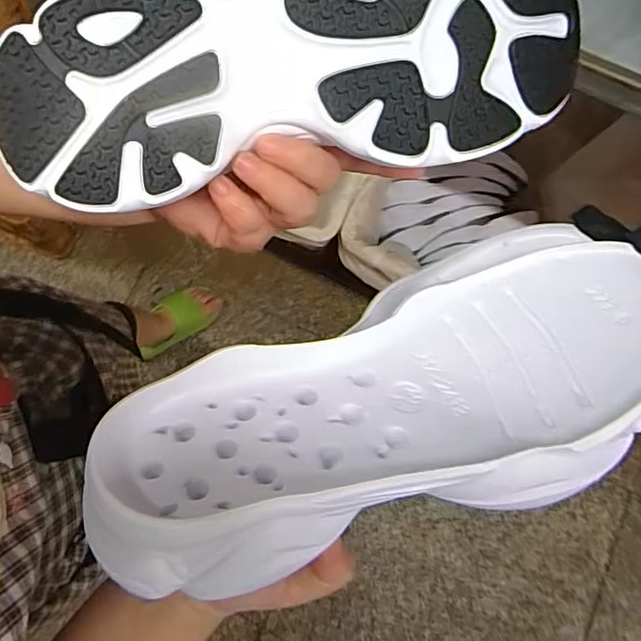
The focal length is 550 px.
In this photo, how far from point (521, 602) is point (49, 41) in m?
1.371

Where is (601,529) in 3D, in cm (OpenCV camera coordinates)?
(58.7, 44.0, 128.7)

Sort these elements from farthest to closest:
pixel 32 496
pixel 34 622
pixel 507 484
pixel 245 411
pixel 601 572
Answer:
pixel 601 572
pixel 34 622
pixel 32 496
pixel 245 411
pixel 507 484

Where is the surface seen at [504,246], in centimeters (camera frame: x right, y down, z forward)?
(10.1, -4.3, 32.1)

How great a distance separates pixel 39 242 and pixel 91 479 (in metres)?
1.247

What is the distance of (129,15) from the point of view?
0.219 meters

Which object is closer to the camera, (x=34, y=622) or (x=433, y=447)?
(x=433, y=447)

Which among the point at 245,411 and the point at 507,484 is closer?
the point at 507,484

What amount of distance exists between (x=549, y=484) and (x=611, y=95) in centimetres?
36.4

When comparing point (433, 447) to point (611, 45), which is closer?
point (433, 447)

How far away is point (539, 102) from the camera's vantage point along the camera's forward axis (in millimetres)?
274

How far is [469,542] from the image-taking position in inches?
50.10

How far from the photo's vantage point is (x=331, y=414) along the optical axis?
9.93 inches

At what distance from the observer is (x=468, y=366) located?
27.4 cm

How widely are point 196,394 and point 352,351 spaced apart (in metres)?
0.077

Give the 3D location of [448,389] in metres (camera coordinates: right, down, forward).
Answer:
(0.057, 0.030, 0.264)

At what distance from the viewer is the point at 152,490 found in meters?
0.226

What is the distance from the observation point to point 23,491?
311 millimetres

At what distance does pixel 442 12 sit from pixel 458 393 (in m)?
0.171

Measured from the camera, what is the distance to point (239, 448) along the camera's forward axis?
24.0 cm

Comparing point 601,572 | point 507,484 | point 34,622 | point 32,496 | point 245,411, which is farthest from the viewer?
point 601,572

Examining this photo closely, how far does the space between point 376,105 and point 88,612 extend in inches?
11.99

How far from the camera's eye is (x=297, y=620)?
1.237m
